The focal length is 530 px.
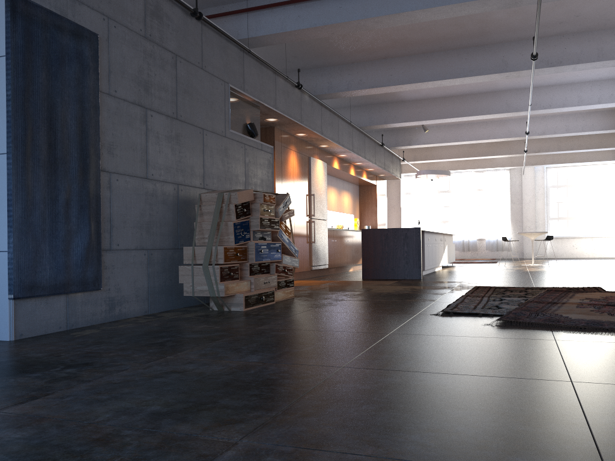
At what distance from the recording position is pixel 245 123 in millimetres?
7370

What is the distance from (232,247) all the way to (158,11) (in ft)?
8.28

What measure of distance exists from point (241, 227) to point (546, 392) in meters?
3.91

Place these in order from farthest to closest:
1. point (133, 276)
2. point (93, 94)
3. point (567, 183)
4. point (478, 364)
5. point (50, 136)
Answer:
point (567, 183)
point (133, 276)
point (93, 94)
point (50, 136)
point (478, 364)

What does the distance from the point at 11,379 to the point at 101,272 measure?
2031mm

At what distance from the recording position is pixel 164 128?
550cm

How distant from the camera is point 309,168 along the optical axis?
10649mm

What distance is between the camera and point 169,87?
559cm

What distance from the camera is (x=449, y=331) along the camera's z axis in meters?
3.90

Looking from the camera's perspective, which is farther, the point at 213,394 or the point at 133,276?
the point at 133,276

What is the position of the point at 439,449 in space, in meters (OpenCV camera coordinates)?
(0.34, 0.64, 1.65)

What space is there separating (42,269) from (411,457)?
3.45m

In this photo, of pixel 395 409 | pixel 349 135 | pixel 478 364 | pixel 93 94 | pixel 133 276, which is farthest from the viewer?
pixel 349 135

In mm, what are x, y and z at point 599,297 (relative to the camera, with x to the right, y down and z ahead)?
(2944, 606, 5821)

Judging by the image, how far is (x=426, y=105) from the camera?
39.8 feet

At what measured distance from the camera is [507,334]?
3.73m

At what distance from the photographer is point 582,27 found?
8.24 m

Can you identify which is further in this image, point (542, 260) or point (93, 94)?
point (542, 260)

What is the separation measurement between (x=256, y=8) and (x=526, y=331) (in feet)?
17.9

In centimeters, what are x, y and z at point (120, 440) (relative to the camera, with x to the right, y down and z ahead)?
(-70, 66, 177)

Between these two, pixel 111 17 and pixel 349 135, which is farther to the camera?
pixel 349 135

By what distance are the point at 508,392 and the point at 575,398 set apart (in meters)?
0.26

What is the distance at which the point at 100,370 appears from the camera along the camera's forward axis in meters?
2.82
